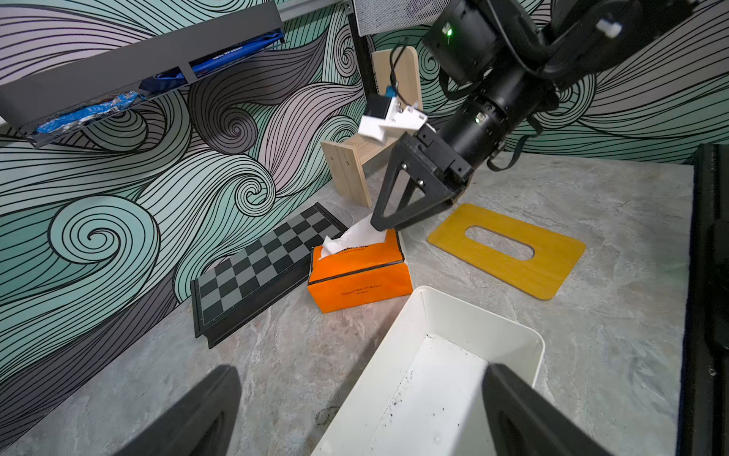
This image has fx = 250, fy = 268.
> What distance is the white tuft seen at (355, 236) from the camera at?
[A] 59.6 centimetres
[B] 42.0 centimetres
B
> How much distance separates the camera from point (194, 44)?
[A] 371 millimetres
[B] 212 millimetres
A
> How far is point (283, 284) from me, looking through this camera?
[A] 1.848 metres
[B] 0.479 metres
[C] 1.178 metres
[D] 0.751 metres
B
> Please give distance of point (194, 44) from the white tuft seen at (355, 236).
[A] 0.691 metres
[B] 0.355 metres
B
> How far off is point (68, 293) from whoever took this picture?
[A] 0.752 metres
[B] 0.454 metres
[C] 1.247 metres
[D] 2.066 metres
B
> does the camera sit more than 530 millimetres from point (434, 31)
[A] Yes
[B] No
B
